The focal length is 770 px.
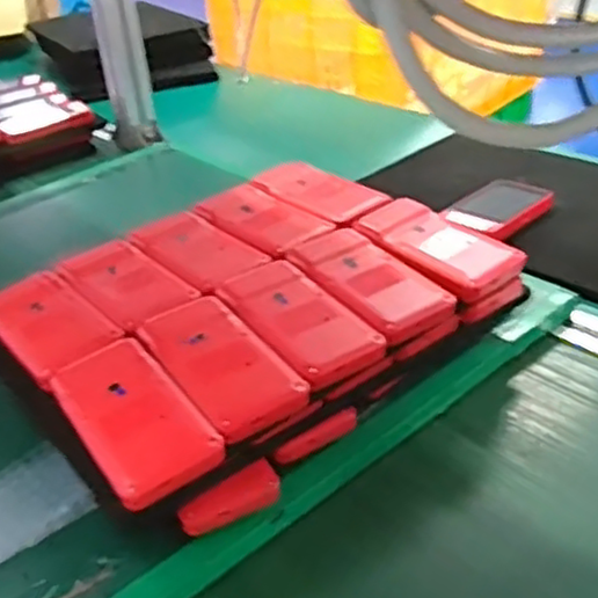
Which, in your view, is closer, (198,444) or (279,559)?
(198,444)

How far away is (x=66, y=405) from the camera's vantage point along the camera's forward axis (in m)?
0.462

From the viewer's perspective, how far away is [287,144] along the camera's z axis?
1.256 meters

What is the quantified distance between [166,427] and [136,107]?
0.730 meters

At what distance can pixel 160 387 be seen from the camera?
1.516 ft

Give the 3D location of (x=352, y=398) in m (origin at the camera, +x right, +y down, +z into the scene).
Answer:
(0.035, 0.066, 0.515)

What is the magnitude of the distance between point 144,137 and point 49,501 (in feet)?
2.260

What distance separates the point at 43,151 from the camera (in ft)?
3.545

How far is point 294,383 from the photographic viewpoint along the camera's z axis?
1.514ft

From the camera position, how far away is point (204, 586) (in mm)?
457

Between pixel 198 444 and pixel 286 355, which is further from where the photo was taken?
pixel 286 355

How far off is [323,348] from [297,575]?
0.139m

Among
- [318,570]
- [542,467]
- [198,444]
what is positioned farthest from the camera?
[542,467]

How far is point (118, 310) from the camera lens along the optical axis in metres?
0.534

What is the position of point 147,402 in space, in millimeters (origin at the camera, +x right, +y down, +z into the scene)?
(-89, 61, 453)

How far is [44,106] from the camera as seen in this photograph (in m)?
1.142

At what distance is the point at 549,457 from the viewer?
54.3cm

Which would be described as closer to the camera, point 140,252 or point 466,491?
point 466,491

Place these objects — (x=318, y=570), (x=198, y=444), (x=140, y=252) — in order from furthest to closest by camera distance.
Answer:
(x=140, y=252) > (x=318, y=570) > (x=198, y=444)

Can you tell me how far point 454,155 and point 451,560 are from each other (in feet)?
1.954

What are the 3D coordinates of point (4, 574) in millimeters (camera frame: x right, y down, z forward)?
(-174, 163, 449)

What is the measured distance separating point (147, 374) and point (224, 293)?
0.094m

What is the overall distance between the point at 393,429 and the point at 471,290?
11.1cm
